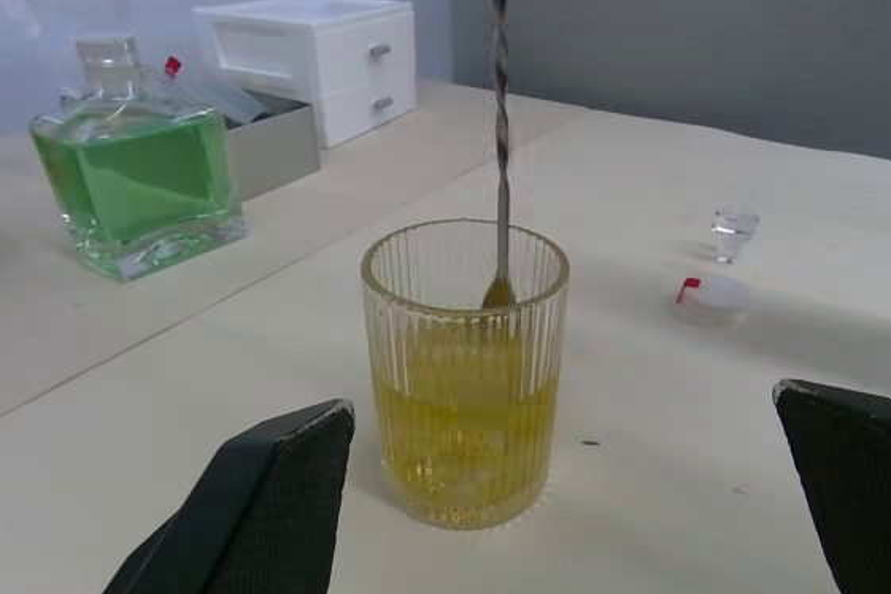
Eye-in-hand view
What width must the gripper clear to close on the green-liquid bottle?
106 millimeters

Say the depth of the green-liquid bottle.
360 millimeters

